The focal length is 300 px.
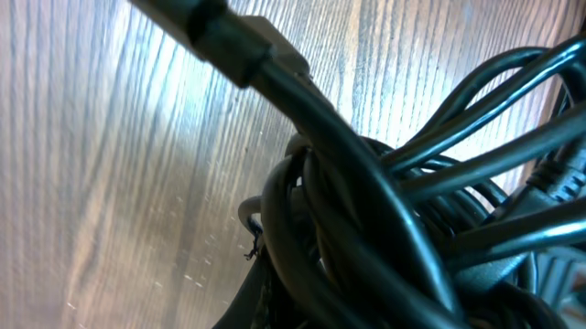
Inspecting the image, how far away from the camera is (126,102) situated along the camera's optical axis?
0.209 metres

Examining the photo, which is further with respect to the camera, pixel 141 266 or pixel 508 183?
pixel 508 183

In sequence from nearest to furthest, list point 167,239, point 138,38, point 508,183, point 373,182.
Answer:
point 373,182, point 138,38, point 167,239, point 508,183

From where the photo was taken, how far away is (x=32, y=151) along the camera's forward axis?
0.672 ft

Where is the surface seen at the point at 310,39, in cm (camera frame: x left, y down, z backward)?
(-1.3, -9.4, -22.2)

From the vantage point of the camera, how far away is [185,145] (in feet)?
0.724

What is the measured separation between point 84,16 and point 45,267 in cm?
18.3

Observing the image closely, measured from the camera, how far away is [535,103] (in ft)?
0.860

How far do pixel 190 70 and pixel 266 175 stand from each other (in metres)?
0.095

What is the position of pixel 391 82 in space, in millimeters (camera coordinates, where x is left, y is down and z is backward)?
(-78, -66, -238)

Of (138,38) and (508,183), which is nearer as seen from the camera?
(138,38)

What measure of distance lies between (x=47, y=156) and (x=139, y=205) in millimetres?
70

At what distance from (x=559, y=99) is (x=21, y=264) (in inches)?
17.97

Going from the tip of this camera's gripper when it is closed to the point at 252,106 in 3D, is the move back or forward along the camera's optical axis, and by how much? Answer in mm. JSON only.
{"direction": "forward", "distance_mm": 128}

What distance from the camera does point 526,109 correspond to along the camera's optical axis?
0.262 m

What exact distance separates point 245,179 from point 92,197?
112mm

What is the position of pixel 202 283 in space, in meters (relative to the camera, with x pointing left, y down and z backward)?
(0.074, 0.097, -0.241)

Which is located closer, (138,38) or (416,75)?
(138,38)

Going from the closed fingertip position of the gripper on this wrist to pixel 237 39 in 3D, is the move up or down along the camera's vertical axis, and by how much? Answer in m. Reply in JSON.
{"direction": "up", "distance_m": 0.057}

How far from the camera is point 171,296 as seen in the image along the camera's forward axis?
0.239 metres

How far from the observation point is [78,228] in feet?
0.717

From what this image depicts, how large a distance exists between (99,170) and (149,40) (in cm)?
10.0

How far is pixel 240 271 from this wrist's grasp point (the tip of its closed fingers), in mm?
165

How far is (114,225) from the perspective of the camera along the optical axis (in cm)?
22.2

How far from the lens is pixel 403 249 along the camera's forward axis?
63 mm

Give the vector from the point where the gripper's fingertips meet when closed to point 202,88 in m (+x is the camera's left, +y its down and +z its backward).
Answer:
(0.065, -0.089, -0.120)

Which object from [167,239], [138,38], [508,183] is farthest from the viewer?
[508,183]
